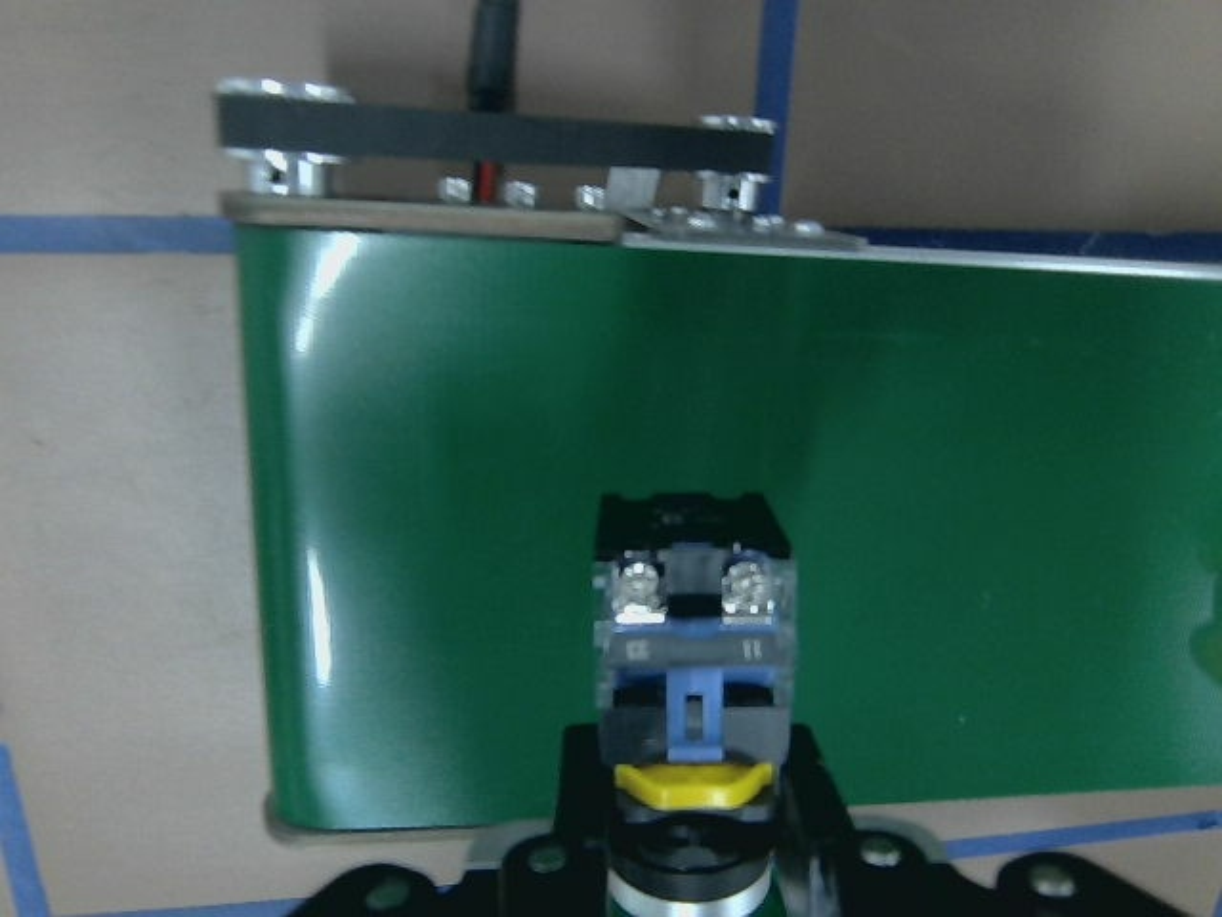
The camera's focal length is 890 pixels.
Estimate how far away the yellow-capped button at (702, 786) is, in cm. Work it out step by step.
Real size: about 2.3 cm
Edges: (619, 788), (766, 785)
Size in the image = sqrt((766 - 619)^2 + (788 - 785)^2) = 147 px
Depth = focal length * real size / size in the image = 890 * 2.3 / 147 = 13.9 cm
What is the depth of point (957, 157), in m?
0.262
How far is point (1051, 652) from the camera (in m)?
0.240
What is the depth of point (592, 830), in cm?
12.2
